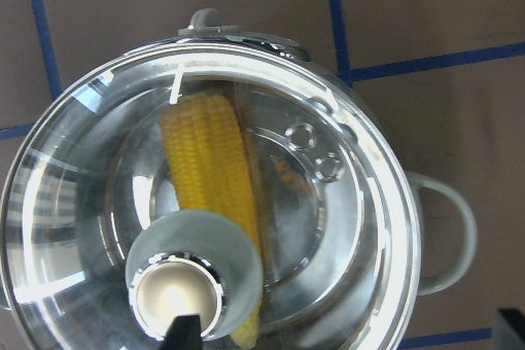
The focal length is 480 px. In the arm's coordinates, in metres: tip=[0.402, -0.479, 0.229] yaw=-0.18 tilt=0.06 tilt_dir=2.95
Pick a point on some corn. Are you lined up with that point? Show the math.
Corn: at (201, 136)
Spot straight below the gripper: (341, 209)
Gap right in the image ~ -0.089 m
Gap up in the image ~ 0.052 m
Image right, in the arm's axes = (cos(yaw), sin(yaw)) = (cos(-0.18), sin(-0.18)) = (0.984, -0.179)
Image up, in the arm's axes = (-sin(yaw), cos(yaw)) = (0.179, 0.984)
Move = gap right * image right + gap up * image up = -0.089 * (0.984, -0.179) + 0.052 * (0.179, 0.984) = (-0.078, 0.067) m
New position = tip + move = (0.402, -0.479) + (-0.078, 0.067) = (0.324, -0.412) m
Distance to move = sqrt((-0.078)**2 + 0.067**2) = 0.103 m
Lined up (within 0.02 m)? 0.103 >= 0.02, so no
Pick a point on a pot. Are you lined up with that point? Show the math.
Pot: at (208, 177)
Spot straight below the gripper: (341, 209)
Gap right in the image ~ -0.085 m
Gap up in the image ~ 0.026 m
Image right, in the arm's axes = (cos(yaw), sin(yaw)) = (cos(-0.18), sin(-0.18)) = (0.984, -0.179)
Image up, in the arm's axes = (-sin(yaw), cos(yaw)) = (0.179, 0.984)
Move = gap right * image right + gap up * image up = -0.085 * (0.984, -0.179) + 0.026 * (0.179, 0.984) = (-0.079, 0.041) m
New position = tip + move = (0.402, -0.479) + (-0.079, 0.041) = (0.323, -0.438) m
Distance to move = sqrt((-0.079)**2 + 0.041**2) = 0.089 m
Lined up (within 0.02 m)? 0.089 >= 0.02, so no
